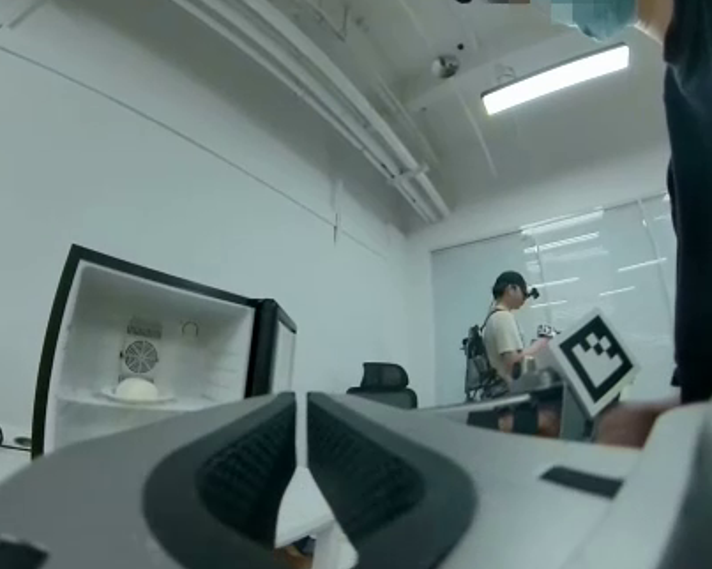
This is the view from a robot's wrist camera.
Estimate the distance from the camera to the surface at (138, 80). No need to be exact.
Its depth is about 3 feet.
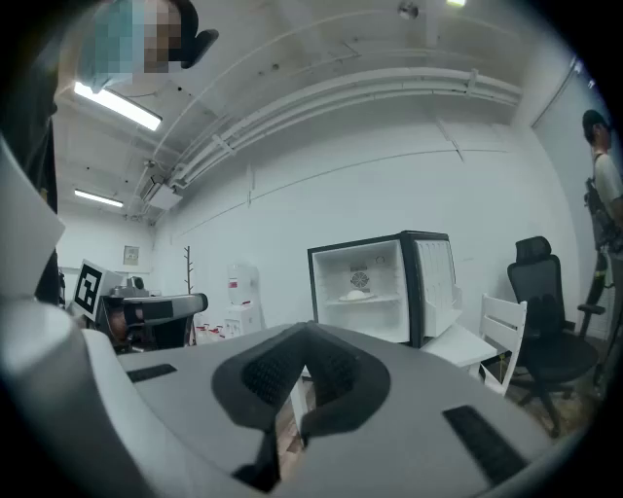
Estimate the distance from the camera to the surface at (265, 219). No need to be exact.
Its depth is about 5 feet.
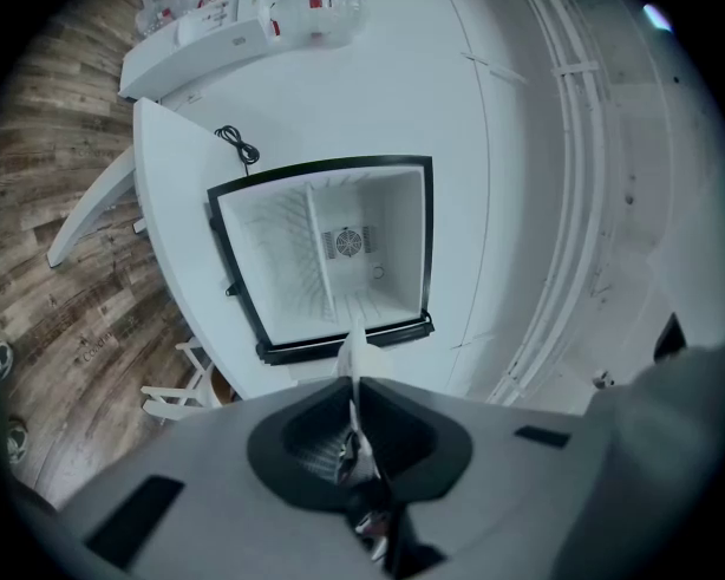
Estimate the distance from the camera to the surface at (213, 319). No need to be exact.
Its depth is about 1 foot.
